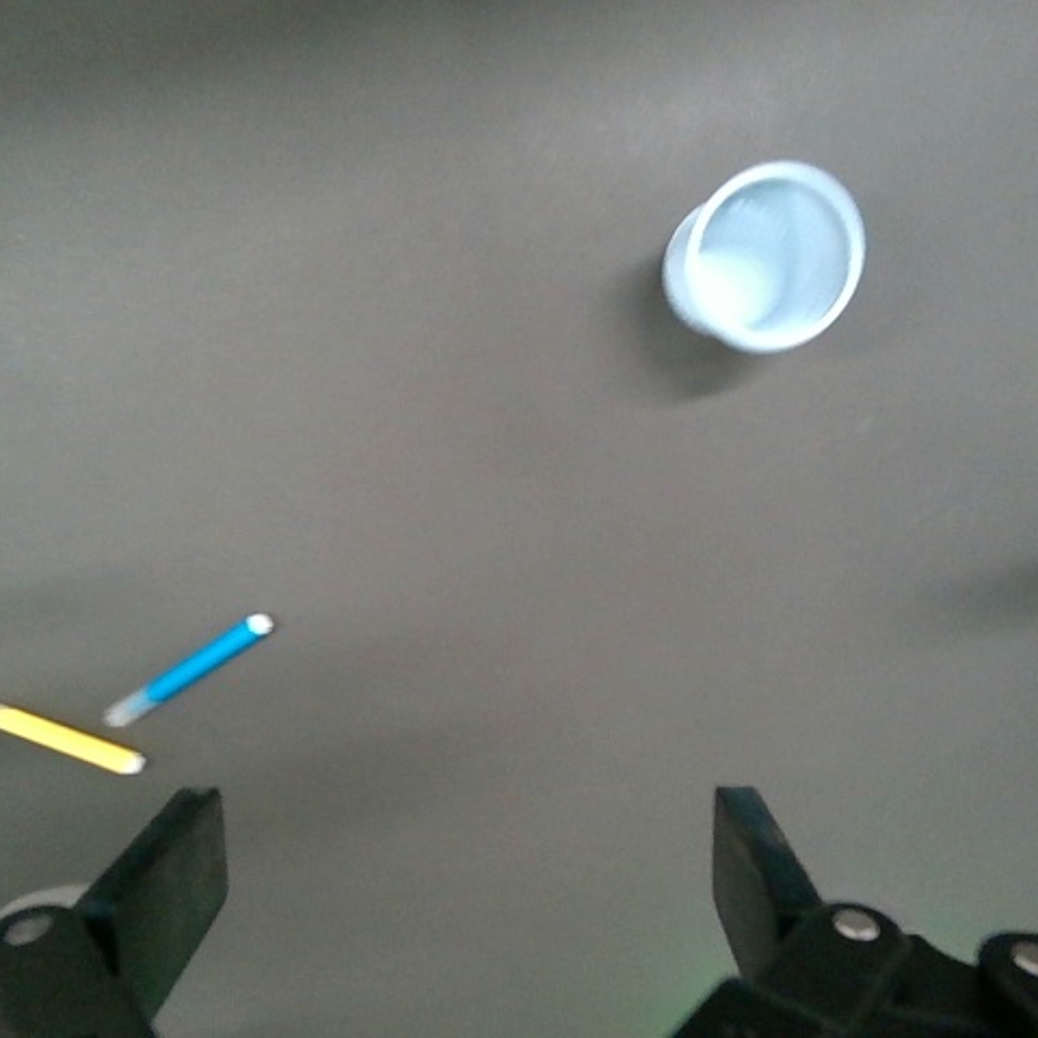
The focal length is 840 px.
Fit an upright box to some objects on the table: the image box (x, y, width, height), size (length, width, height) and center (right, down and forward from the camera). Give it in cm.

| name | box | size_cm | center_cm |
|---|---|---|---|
| white plastic cup | [662, 160, 203, 195] | [9.3, 9.2, 10.2] | [12.8, -14.4, 47.6] |

